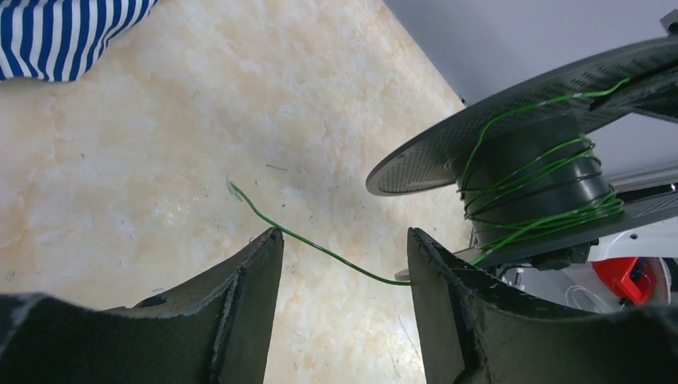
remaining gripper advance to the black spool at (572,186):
0.04 m
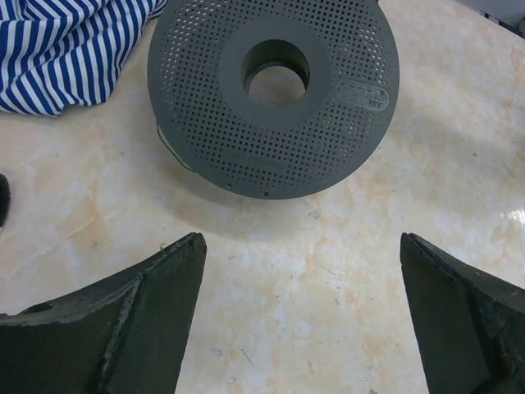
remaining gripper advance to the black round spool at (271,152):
0.12 m
